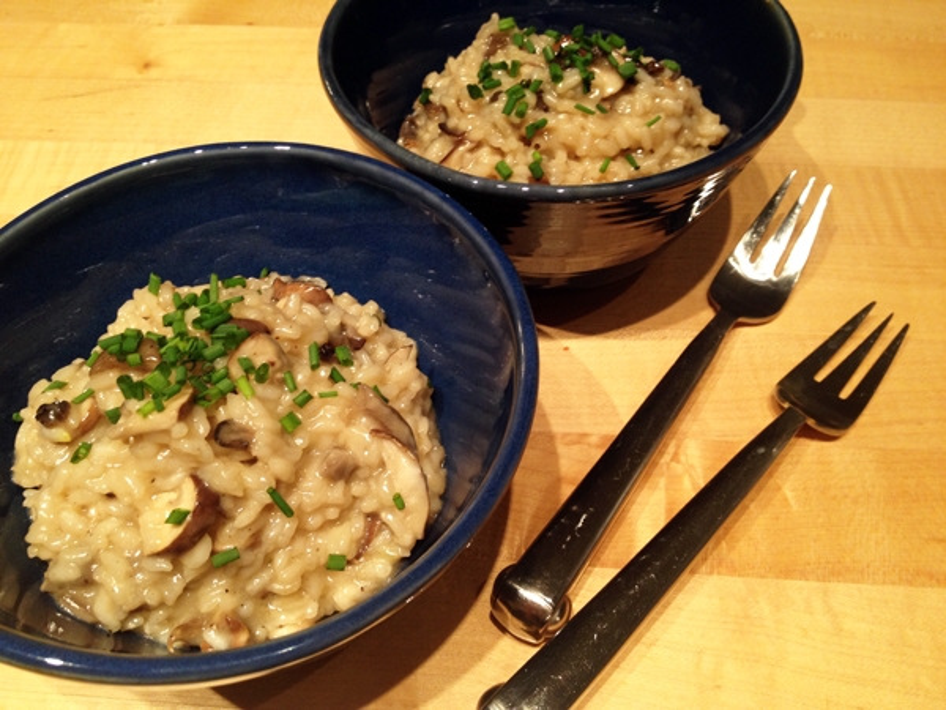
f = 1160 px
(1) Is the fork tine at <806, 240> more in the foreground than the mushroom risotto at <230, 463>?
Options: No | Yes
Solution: No
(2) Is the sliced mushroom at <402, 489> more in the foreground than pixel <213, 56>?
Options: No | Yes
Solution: Yes
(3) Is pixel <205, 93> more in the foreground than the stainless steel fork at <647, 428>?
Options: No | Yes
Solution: No
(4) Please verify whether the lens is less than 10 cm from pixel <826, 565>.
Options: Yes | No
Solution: No
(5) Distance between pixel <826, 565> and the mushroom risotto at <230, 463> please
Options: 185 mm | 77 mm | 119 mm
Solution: 185 mm
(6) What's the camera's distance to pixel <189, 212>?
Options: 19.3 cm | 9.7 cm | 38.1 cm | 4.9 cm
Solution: 38.1 cm
